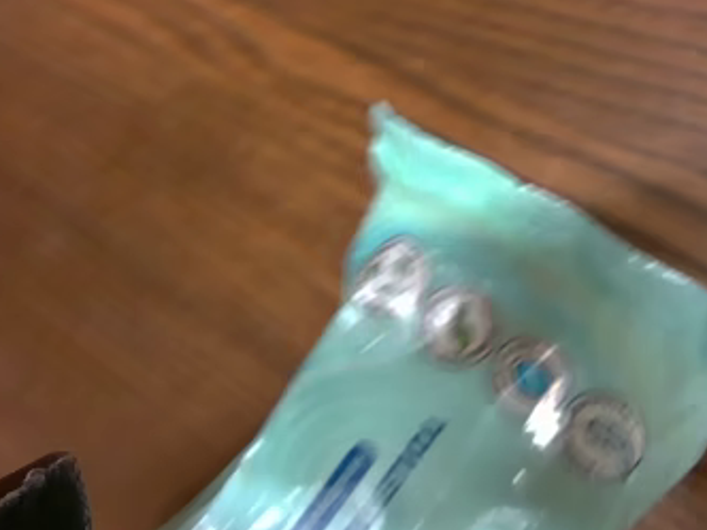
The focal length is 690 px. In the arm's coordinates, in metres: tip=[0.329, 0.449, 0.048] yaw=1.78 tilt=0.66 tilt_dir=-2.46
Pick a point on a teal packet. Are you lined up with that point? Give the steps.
Teal packet: pixel (384, 497)
Going straight down, the gripper lands at: (495, 445)
Error right in the image: about -0.022 m
Error up in the image: about -0.011 m
Image right, in the arm's axes = (cos(yaw), sin(yaw)) = (cos(1.78), sin(1.78)) = (-0.208, 0.978)
Image up, in the arm's axes = (-sin(yaw), cos(yaw)) = (-0.978, -0.208)
Move = error right * image right + error up * image up = -0.022 * (-0.208, 0.978) + (-0.011) * (-0.978, -0.208) = (0.015, -0.019) m
Target = tip + move = (0.329, 0.449) + (0.015, -0.019) = (0.344, 0.430) m
Length of the move = sqrt(0.015^2 + (-0.019)^2) = 0.024 m
Lined up (within 0.02 m)? 0.024 >= 0.02, so no
